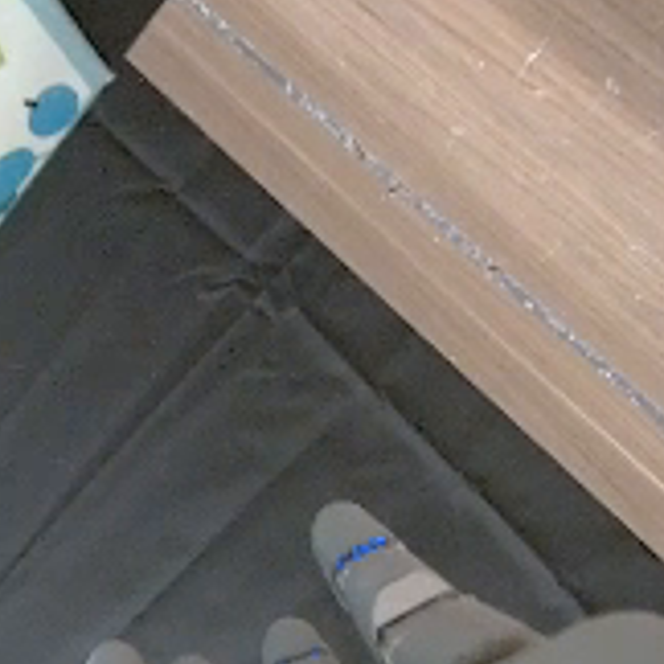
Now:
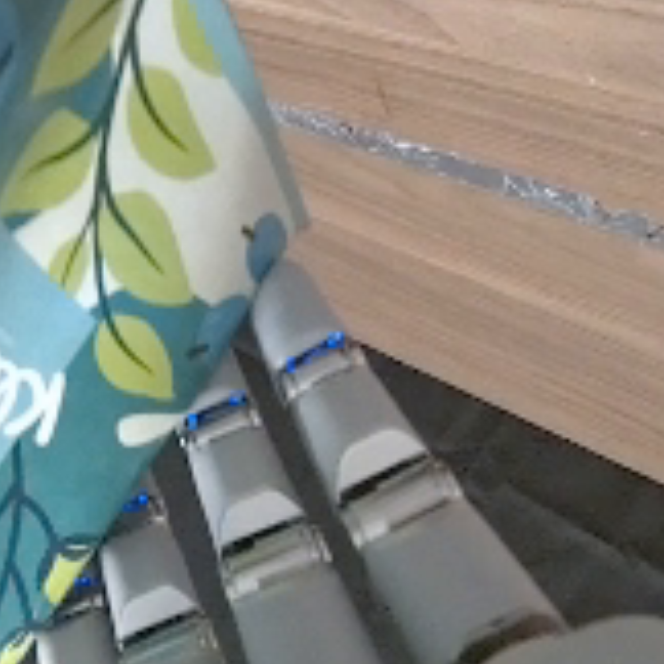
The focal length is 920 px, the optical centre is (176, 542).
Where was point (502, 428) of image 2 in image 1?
[302, 250]
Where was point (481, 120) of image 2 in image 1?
[262, 35]
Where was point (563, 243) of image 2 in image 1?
[335, 153]
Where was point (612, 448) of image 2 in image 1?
[390, 299]
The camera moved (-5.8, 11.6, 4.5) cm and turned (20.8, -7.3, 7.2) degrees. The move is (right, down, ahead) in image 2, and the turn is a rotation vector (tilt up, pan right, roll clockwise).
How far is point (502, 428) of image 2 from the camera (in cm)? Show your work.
Same point in image 1: (302, 250)
Lens distortion: small, but non-square pixels can throw off triangulation
Estimated depth ≈ 68.0 cm
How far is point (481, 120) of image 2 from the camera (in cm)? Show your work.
Same point in image 1: (262, 35)
Lens distortion: small, but non-square pixels can throw off triangulation
Estimated depth ≈ 41.0 cm
